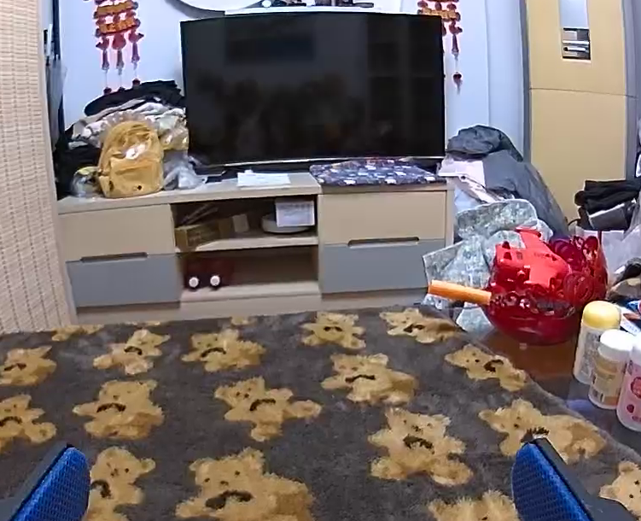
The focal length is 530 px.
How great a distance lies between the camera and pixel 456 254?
1860 mm

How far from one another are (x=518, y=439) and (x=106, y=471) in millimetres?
416

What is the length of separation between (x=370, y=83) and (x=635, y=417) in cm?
183.2

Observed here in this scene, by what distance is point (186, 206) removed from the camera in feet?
6.093

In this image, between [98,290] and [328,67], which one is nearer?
[98,290]

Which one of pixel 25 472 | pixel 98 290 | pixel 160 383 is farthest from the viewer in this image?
pixel 98 290

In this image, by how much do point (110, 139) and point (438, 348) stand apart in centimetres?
153.0

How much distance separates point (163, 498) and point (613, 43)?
2.122 metres

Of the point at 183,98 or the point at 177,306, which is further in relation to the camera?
the point at 183,98

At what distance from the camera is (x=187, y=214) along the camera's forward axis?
185.5 cm

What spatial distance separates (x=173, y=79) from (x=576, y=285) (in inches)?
76.48

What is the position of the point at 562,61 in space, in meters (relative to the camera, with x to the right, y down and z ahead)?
(0.979, -0.817, 1.859)

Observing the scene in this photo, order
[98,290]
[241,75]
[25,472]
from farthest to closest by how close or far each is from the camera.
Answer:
1. [241,75]
2. [98,290]
3. [25,472]

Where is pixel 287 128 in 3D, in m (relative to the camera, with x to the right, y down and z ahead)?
(-0.131, -0.534, 2.078)

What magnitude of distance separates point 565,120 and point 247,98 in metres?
1.288

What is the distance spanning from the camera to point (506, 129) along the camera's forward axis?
229.9cm

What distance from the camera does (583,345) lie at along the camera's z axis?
59.7cm

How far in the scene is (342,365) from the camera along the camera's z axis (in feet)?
2.194

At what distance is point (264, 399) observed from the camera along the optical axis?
593 millimetres

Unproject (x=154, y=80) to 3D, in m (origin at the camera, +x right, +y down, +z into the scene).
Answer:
(-0.713, -0.798, 2.134)

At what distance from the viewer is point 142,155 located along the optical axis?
5.884 feet

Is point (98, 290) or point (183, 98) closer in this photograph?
point (98, 290)

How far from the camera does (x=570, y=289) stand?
26.26 inches
